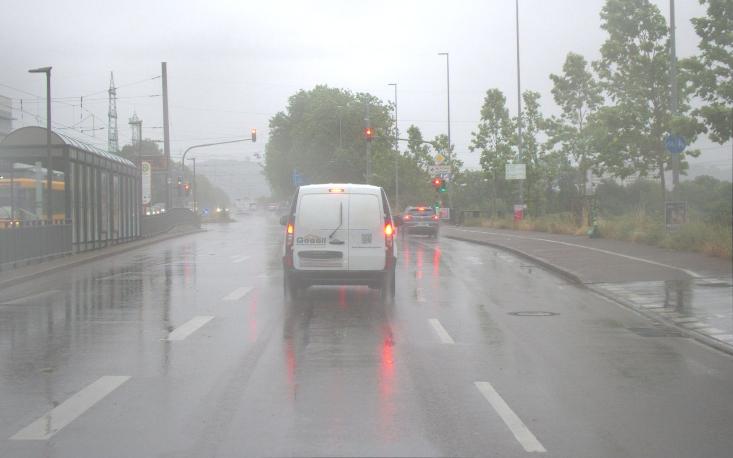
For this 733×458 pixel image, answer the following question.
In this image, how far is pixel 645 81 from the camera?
1723 inches

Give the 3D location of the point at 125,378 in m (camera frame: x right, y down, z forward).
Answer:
(-2.01, 1.29, 10.98)

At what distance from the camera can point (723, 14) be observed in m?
31.2

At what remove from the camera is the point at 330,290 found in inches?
760

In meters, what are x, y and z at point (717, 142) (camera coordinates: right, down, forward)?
(9.95, -2.28, 36.81)

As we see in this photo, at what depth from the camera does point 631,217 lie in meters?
51.5

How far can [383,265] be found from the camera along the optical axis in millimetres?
19335

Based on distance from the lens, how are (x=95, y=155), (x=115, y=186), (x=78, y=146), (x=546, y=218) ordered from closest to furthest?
(x=78, y=146) → (x=95, y=155) → (x=115, y=186) → (x=546, y=218)

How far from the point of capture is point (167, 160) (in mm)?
65390

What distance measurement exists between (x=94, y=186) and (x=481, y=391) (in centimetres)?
2685

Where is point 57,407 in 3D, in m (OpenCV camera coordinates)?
(-2.26, 1.34, 9.64)

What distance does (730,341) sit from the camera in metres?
14.1

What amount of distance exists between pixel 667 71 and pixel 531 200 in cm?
2376

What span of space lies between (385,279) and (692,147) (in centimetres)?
2016

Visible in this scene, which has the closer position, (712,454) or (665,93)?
(712,454)

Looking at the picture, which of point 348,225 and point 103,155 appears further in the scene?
point 103,155

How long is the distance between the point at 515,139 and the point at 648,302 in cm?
5084

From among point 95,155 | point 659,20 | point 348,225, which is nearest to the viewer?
point 348,225

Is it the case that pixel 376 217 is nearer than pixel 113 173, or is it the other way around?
pixel 376 217

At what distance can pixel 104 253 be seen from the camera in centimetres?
3432

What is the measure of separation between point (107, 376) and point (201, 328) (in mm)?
4272

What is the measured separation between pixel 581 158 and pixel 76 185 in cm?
2890

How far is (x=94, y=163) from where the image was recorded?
3616 centimetres
